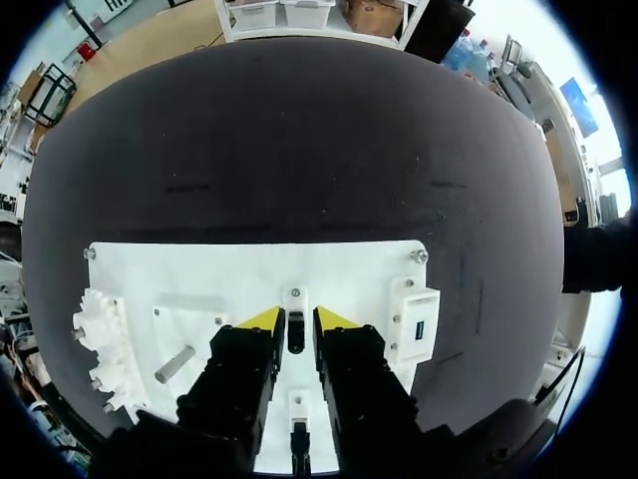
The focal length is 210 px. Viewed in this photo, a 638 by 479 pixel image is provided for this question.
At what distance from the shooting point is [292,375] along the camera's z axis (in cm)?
12.1

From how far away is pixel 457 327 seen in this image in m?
0.136

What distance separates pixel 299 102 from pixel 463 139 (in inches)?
6.36

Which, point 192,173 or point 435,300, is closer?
point 435,300

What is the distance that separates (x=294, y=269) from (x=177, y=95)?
0.192 meters

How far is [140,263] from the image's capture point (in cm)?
12.1

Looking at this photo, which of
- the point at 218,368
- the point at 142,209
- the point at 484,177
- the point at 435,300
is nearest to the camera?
the point at 218,368

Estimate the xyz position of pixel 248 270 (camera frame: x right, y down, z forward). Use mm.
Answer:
(-36, 23, 126)

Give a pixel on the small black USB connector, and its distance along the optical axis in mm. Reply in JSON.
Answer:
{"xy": [295, 334], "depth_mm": 107}

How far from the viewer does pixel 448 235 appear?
0.466 feet

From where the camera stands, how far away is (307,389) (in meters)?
0.120

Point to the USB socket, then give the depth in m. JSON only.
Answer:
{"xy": [420, 324], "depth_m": 0.107}

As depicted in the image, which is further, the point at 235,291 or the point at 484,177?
the point at 484,177

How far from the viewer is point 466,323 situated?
0.137m

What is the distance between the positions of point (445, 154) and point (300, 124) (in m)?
0.127

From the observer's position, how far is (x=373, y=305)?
12.7cm

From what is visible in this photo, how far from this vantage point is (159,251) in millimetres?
123

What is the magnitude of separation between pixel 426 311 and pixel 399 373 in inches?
2.38

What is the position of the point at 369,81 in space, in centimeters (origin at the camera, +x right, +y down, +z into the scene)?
(5.7, -13.9, 15.1)
